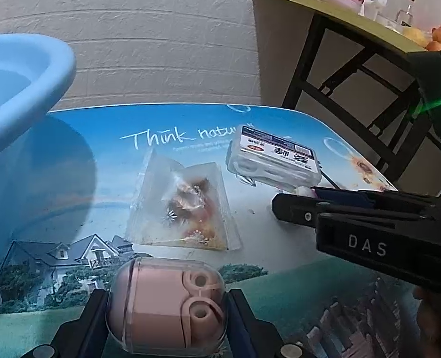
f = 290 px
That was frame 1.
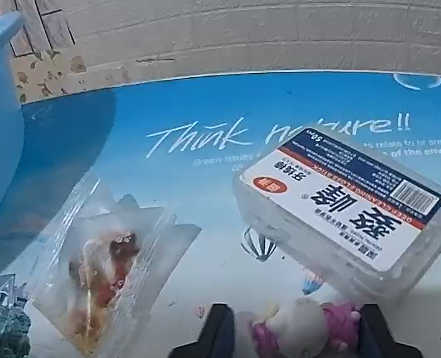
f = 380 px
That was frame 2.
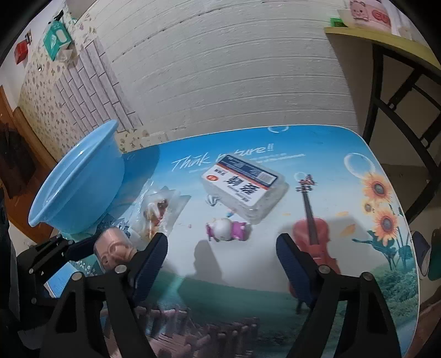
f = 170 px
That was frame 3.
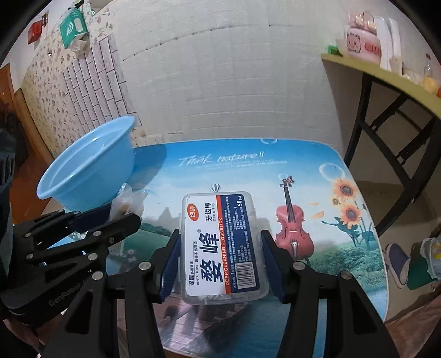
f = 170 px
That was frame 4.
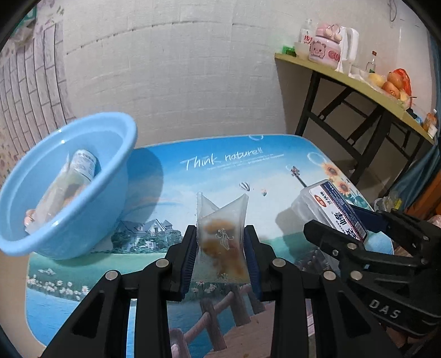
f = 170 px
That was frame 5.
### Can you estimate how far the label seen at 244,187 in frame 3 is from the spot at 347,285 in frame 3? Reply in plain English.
The vector from the spot at 347,285 in frame 3 to the label seen at 244,187 in frame 3 has a length of 4.7 inches.

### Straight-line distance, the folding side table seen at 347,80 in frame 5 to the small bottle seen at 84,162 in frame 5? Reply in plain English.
distance from the folding side table seen at 347,80 in frame 5 to the small bottle seen at 84,162 in frame 5 is roughly 23.4 inches

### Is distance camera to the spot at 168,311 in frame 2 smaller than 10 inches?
yes

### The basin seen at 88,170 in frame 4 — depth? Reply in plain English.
The camera depth at the basin seen at 88,170 in frame 4 is 7.1 inches.

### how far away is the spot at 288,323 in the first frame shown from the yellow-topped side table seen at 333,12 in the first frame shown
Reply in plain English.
Going straight from the yellow-topped side table seen at 333,12 in the first frame shown to the spot at 288,323 in the first frame shown covers 22.1 inches.

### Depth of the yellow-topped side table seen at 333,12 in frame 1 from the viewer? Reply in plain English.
The depth of the yellow-topped side table seen at 333,12 in frame 1 is 18.7 inches.

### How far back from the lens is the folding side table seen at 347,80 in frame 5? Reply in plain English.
The camera's distance to the folding side table seen at 347,80 in frame 5 comes out to 11.8 inches.

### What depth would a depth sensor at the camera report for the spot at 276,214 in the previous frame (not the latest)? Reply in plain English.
The camera depth at the spot at 276,214 in the previous frame (not the latest) is 7.8 inches.

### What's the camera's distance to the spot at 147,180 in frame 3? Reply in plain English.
The camera is separated from the spot at 147,180 in frame 3 by 9.8 inches.

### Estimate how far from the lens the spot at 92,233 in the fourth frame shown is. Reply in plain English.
Relative to the camera, the spot at 92,233 in the fourth frame shown sits at a depth of 3.7 inches.

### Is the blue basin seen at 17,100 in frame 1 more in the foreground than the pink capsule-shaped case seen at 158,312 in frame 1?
yes

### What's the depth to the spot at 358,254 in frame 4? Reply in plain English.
The camera is separated from the spot at 358,254 in frame 4 by 5.3 inches.

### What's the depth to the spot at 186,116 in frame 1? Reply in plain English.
Relative to the camera, the spot at 186,116 in frame 1 sits at a depth of 12.2 inches.

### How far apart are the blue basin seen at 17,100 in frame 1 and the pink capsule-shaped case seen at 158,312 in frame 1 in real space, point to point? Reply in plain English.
The direct distance between the blue basin seen at 17,100 in frame 1 and the pink capsule-shaped case seen at 158,312 in frame 1 works out to 3.4 inches.

